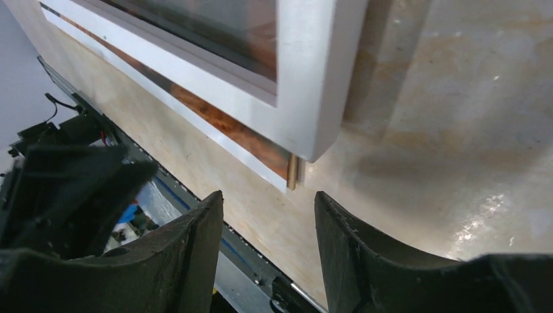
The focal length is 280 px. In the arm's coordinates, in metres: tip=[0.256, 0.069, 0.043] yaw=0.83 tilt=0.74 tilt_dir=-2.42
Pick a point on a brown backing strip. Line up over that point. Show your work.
Brown backing strip: pixel (271, 154)
Spot straight below the gripper: (308, 162)
Gap right in the image ≈ -0.024 m
Gap up in the image ≈ -0.006 m, ignoring height (the point only appears above the landing spot because of the viewpoint)
Image right, in the arm's axes = (cos(yaw), sin(yaw)) = (cos(0.83), sin(0.83)) = (0.675, 0.738)
Image up, in the arm's axes = (-sin(yaw), cos(yaw)) = (-0.738, 0.675)
Move = gap right × image right + gap up × image up = -0.024 × (0.675, 0.738) + (-0.006) × (-0.738, 0.675) = (-0.012, -0.022) m
New position = tip + move = (0.256, 0.069) + (-0.012, -0.022) = (0.244, 0.047) m
Length of the move = √((-0.012)² + (-0.022)²) = 0.025 m
Lined up before the move (within 0.02 m)? 0.025 ≥ 0.02, so no
